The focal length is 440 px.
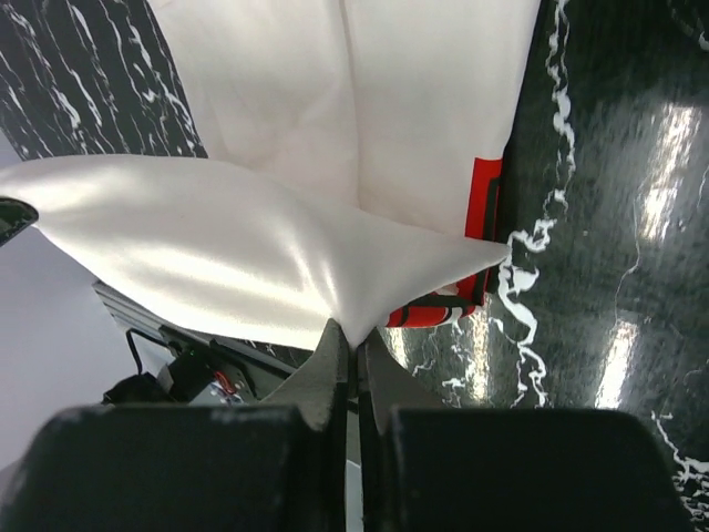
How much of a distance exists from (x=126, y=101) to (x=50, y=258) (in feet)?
1.549

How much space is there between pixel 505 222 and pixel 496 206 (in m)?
0.011

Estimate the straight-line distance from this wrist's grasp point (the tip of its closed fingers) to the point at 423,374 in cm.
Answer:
24.1

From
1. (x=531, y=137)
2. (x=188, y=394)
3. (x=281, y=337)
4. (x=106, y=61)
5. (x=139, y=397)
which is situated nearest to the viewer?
(x=281, y=337)

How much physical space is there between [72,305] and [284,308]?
778 mm

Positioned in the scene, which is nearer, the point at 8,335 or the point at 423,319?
the point at 423,319

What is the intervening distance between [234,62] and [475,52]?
6.29 inches

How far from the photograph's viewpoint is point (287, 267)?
0.497 ft

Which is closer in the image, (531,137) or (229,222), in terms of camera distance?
(229,222)

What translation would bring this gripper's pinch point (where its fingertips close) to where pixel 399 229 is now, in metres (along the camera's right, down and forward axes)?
(0.016, -0.034, 0.009)

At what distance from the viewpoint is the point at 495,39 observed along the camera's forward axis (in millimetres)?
188

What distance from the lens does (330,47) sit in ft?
0.756

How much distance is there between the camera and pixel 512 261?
255 millimetres

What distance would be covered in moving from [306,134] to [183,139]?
15.2cm

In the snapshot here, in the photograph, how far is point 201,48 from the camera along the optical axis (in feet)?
0.947

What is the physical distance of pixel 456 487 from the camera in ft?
0.100

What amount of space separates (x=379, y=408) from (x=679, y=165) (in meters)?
0.182

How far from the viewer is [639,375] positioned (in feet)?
0.824

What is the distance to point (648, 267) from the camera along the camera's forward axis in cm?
21.3

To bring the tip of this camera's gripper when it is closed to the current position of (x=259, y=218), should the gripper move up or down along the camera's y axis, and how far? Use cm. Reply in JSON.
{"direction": "up", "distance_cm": 3.9}

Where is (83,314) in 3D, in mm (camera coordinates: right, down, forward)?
(-503, 79, 786)

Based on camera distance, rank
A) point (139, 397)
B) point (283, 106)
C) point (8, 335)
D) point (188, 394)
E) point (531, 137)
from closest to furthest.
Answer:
point (531, 137)
point (283, 106)
point (139, 397)
point (188, 394)
point (8, 335)

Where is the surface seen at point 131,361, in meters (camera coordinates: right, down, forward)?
(-0.470, 0.188, 0.889)

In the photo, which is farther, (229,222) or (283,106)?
(283,106)

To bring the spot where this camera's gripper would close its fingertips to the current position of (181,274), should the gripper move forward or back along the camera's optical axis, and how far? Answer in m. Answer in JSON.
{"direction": "forward", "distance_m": 0.035}

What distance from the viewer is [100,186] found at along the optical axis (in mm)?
205

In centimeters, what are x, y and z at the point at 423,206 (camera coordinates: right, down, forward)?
(3.8, -3.8, 25.6)
